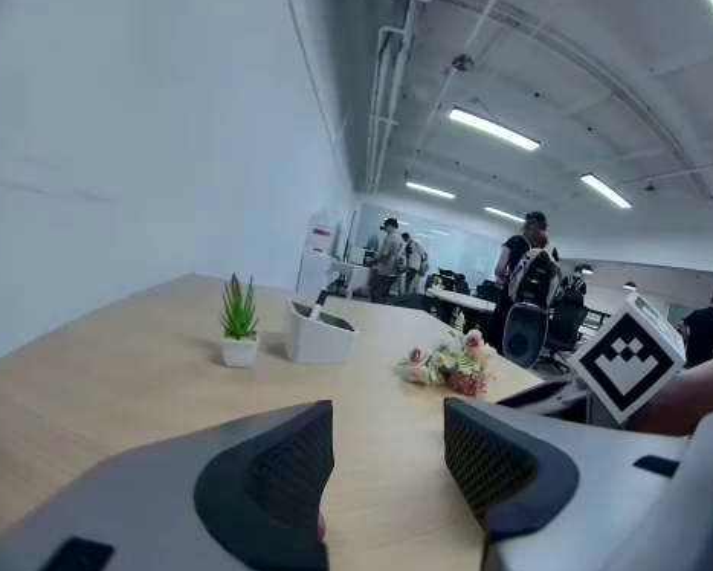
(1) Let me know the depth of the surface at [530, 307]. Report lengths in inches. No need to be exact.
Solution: 47 in
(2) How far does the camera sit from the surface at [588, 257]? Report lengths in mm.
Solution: 3476 mm
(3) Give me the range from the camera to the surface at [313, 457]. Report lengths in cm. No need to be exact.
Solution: 8 cm
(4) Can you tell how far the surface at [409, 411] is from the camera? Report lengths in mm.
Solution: 299 mm
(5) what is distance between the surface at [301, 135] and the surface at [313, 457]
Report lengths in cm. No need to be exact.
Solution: 207 cm
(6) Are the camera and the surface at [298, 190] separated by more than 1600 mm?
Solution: Yes
